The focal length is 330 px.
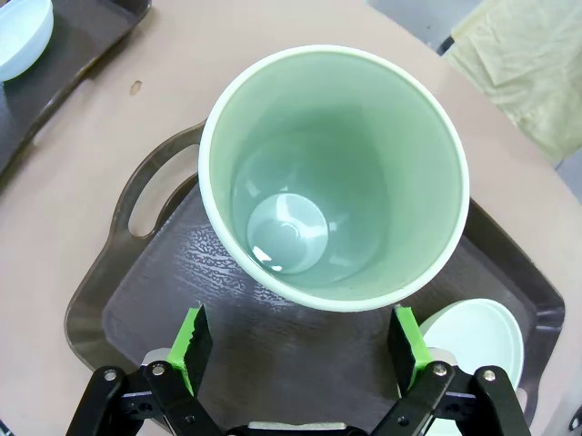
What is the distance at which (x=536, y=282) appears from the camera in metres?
0.263

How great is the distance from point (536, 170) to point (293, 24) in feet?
1.035

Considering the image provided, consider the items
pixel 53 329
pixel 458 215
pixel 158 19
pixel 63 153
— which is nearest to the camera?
pixel 458 215

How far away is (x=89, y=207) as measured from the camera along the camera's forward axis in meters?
0.241

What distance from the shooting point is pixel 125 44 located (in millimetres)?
268

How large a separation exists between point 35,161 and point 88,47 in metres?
0.129

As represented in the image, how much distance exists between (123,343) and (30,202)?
156mm

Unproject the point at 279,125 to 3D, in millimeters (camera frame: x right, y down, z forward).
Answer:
(-6, -46, 148)

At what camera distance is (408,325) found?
0.380ft

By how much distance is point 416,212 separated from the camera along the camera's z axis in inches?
5.11

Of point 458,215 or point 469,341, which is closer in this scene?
point 458,215

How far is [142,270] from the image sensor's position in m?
0.235

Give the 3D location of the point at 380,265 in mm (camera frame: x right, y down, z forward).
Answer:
(39, 18, 140)

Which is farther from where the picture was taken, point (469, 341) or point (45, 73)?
point (45, 73)

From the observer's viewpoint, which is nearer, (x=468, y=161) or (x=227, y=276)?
(x=227, y=276)

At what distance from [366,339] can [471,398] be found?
171 mm

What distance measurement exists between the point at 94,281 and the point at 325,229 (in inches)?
6.87

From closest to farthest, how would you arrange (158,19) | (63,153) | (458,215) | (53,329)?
(458,215) → (53,329) → (63,153) → (158,19)

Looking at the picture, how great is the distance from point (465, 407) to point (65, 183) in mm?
312

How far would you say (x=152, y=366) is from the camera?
95 mm

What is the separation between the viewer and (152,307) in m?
0.231

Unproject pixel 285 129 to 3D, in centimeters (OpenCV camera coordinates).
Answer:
(-0.3, -4.6, 15.4)

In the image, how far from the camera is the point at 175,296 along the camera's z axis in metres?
0.235
